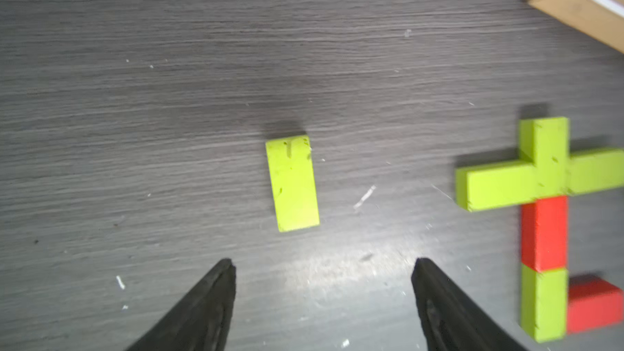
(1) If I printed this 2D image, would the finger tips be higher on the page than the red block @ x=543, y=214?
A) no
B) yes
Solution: A
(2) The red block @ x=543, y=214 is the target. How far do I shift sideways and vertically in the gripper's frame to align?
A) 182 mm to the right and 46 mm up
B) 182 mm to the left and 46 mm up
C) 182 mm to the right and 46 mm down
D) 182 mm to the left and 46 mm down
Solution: C
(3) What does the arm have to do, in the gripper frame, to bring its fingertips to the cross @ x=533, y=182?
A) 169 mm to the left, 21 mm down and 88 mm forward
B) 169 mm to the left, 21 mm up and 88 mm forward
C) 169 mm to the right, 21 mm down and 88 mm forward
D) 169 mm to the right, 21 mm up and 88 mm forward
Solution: C
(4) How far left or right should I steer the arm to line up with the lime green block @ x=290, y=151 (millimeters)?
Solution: 20 mm to the left
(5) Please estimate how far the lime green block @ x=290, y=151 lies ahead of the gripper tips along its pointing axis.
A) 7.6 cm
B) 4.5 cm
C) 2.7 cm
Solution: A
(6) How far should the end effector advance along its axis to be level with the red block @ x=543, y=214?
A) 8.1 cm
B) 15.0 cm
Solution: A
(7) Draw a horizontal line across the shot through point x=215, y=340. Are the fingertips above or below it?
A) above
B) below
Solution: A
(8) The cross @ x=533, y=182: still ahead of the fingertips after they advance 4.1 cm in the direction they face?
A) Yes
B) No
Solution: A
